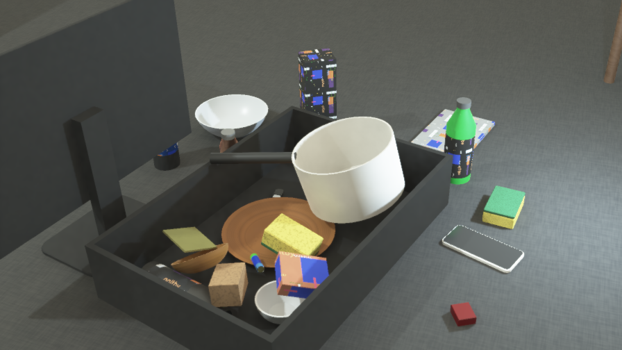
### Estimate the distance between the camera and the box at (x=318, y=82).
5.2 ft

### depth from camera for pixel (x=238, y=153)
4.5 ft

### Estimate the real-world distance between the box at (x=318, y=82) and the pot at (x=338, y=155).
0.7 ft

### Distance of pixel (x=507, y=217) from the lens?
4.5 ft

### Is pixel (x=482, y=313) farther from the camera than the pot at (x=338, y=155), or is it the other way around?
The pot at (x=338, y=155)

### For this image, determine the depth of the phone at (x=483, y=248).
4.4 ft

